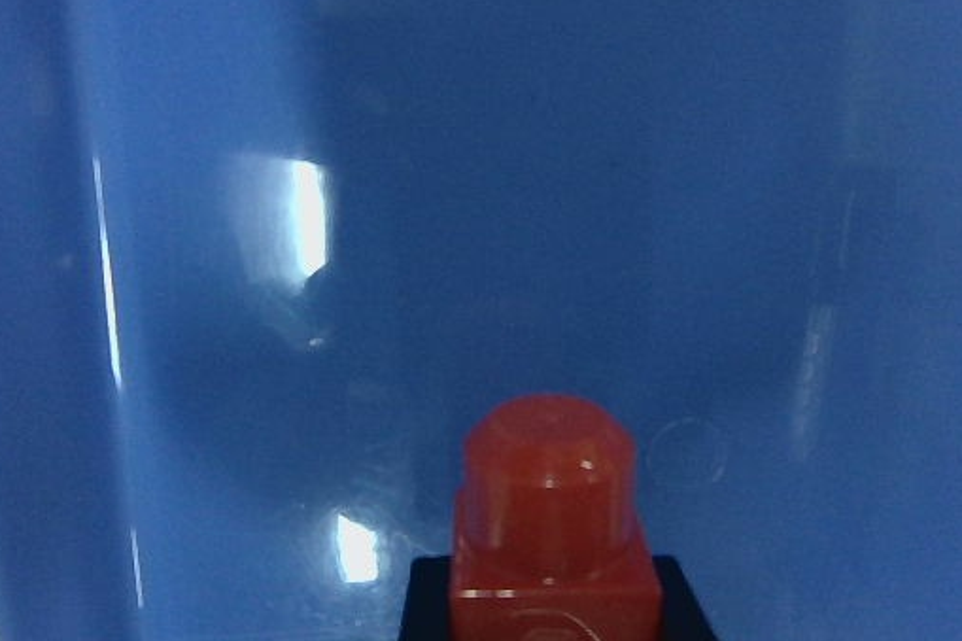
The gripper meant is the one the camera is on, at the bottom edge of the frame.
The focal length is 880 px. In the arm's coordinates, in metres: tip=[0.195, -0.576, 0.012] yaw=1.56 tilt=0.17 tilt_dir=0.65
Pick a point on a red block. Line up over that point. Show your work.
Red block: pixel (552, 587)
Going straight down, the gripper lands at: (543, 611)
Gap right in the picture ≈ -0.003 m
Gap up in the picture ≈ 0.022 m
Picture right, in the arm's axes = (cos(yaw), sin(yaw)) = (cos(1.56), sin(1.56)) = (0.011, 1.000)
Picture up, in the arm's axes = (-sin(yaw), cos(yaw)) = (-1.000, 0.011)
Move = gap right × picture right + gap up × picture up = -0.003 × (0.011, 1.000) + 0.022 × (-1.000, 0.011) = (-0.022, -0.003) m
Goal = tip + move = (0.195, -0.576) + (-0.022, -0.003) = (0.173, -0.579) m
Length of the move = √((-0.022)² + (-0.003)²) = 0.022 m
Lined up before moving (within 0.02 m)? 0.022 ≥ 0.02, so no
